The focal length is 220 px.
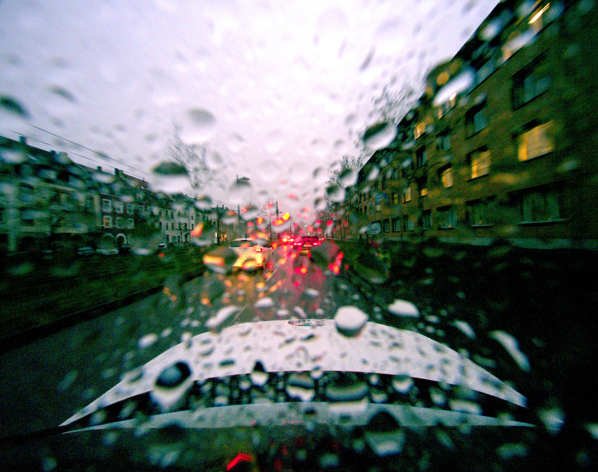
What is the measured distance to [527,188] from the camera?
1261 centimetres

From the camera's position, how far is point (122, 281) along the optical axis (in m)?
7.41

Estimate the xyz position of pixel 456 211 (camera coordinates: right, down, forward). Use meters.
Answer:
(13.04, -1.98, 19.03)

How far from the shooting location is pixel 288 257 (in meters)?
13.0

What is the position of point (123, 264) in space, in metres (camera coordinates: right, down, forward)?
(-13.10, 2.10, 16.28)

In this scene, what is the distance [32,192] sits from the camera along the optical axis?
3110 cm

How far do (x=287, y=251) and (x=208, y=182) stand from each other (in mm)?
5757

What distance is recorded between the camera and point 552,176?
11.2 meters

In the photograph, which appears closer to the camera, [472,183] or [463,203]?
[472,183]

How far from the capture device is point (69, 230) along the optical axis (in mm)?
34958

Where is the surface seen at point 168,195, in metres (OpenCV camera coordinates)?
(-39.06, -11.21, 64.91)

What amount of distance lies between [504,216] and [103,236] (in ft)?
186

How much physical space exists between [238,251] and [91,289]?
14.8ft

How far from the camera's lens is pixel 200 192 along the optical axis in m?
12.3

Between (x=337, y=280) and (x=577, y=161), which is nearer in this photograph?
(x=337, y=280)

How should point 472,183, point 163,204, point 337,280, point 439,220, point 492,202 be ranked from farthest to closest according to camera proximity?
point 163,204 → point 439,220 → point 472,183 → point 492,202 → point 337,280

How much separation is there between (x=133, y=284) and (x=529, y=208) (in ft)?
63.7

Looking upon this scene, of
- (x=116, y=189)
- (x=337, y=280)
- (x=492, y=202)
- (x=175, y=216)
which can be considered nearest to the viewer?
(x=337, y=280)

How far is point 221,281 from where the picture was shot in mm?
8923

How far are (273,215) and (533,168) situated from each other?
31668 mm

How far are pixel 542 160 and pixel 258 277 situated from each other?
1558cm

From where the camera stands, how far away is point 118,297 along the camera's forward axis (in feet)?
18.1

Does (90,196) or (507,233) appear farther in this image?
(90,196)
